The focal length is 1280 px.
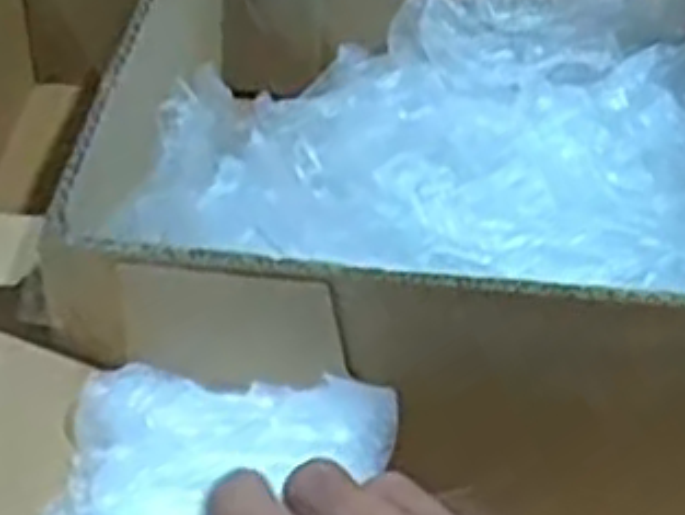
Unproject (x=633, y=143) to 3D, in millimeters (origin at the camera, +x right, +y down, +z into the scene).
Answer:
(151, -59, 656)

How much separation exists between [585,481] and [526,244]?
132 millimetres

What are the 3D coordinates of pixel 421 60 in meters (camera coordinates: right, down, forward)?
(0.043, -0.106, 0.695)

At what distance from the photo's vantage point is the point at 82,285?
0.448 meters

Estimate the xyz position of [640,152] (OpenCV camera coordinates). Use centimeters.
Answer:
(15.4, -5.4, 65.2)

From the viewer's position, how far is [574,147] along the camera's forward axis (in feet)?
2.125

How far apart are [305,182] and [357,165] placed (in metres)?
0.034

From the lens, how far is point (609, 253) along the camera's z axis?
578 millimetres

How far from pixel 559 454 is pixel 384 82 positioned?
0.264m

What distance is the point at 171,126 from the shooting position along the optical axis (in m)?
0.573

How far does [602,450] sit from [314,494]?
17.0cm

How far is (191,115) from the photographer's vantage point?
1.905ft

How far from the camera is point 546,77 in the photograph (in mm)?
704

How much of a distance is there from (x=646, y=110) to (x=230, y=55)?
23.5cm

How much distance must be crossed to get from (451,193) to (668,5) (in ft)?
0.604

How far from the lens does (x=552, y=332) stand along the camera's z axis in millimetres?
448

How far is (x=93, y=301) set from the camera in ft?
1.476

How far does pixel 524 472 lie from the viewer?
1.638 feet
